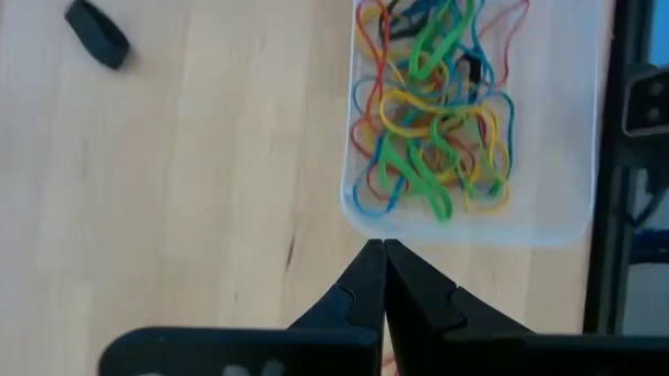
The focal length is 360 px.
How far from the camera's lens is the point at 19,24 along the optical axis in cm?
27.2

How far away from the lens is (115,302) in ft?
0.87

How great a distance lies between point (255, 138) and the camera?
270 mm

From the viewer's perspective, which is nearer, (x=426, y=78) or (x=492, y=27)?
(x=426, y=78)

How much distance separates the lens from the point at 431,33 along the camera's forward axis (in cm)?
24.9

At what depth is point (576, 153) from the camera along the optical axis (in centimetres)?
27.0

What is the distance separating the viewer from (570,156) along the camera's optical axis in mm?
270

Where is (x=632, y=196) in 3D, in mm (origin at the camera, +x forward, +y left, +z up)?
(264, -227, -6)

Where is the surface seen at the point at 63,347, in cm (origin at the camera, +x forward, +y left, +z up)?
(26.2, 20.3, -11.9)

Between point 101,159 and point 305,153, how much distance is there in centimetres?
15.5

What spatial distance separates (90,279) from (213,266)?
0.307 feet

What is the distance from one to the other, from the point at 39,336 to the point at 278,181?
21.2 cm

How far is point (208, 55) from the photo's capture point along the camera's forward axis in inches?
10.72

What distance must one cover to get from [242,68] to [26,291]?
0.764 feet

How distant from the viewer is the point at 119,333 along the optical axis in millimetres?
263

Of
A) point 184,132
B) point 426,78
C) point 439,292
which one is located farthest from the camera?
point 184,132

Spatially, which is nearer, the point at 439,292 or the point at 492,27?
the point at 439,292
